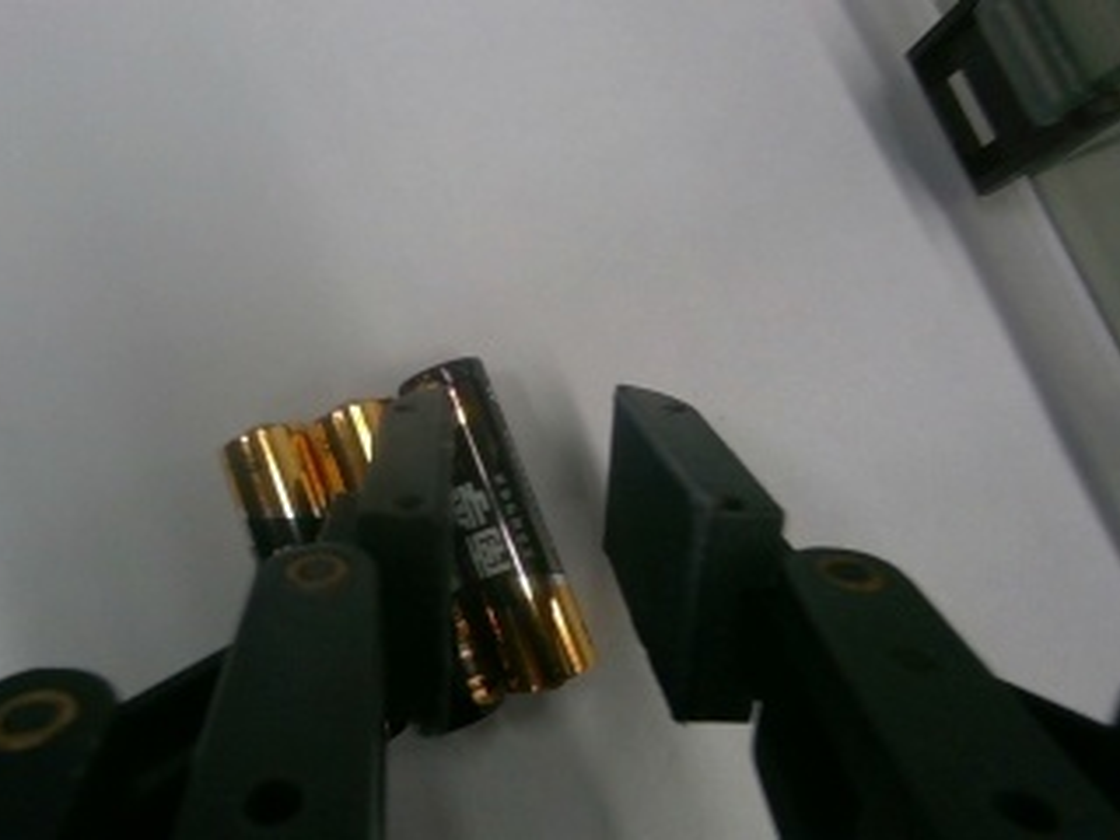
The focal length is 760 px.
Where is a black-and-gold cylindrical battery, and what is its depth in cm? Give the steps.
Pixel: (509, 568)
Edges: (430, 368), (554, 684)
Size in pixels = √((554 - 430)² + (684 - 368)²) = 339 px
True size ≈ 4.7 cm
Depth = focal length · true size / size in pixels = 760 · 4.7 / 339 = 10.5 cm
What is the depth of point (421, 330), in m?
0.129
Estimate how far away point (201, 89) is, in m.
0.136
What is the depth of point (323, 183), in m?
0.133
